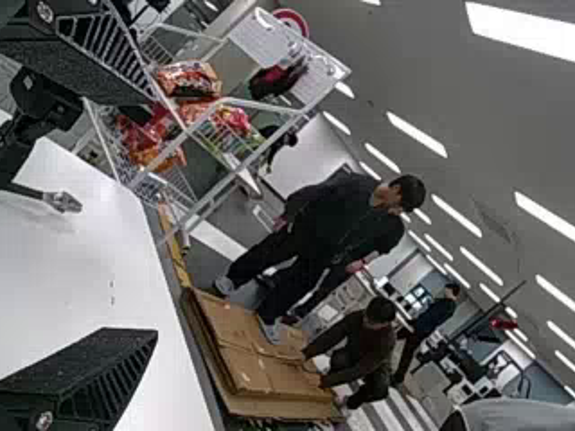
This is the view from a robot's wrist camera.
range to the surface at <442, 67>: 3.65 metres
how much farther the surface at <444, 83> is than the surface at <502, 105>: 0.53 metres
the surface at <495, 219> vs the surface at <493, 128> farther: the surface at <495, 219>
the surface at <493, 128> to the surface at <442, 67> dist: 0.76 metres
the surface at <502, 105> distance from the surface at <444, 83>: 0.71 metres
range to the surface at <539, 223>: 4.33 metres
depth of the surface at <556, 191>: 3.53 metres
